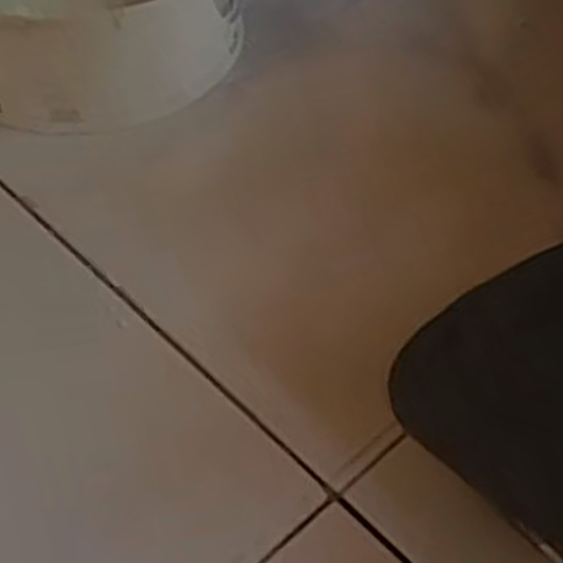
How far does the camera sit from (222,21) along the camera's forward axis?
0.514 m

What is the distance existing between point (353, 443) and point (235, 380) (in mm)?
56

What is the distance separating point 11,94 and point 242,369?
0.645ft

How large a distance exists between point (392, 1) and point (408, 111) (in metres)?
0.113

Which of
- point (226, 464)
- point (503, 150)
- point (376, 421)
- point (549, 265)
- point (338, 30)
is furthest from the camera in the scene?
point (338, 30)

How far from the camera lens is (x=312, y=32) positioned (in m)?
0.571

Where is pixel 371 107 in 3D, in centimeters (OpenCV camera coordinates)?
(4.8, -9.3, 52.0)

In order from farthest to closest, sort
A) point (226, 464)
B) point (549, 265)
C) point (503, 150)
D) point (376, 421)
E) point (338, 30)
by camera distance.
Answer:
1. point (338, 30)
2. point (503, 150)
3. point (226, 464)
4. point (376, 421)
5. point (549, 265)

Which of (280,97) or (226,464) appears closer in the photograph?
(226,464)

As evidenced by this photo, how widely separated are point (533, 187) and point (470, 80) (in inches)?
3.05

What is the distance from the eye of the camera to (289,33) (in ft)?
1.868

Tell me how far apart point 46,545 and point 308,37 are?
314 millimetres

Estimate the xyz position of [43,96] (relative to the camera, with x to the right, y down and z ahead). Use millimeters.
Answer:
(-119, -93, 487)

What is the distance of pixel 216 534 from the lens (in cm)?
45.9

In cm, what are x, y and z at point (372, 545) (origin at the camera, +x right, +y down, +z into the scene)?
(3.4, 9.7, 36.5)

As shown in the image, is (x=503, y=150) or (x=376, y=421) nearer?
(x=376, y=421)

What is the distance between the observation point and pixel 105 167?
47.5 cm

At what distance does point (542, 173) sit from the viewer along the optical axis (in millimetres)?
508

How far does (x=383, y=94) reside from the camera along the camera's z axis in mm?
527

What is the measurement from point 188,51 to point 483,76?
16.8cm

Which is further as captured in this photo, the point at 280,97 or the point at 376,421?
the point at 280,97

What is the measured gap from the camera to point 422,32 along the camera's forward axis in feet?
1.889

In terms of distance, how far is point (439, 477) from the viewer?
0.380 metres
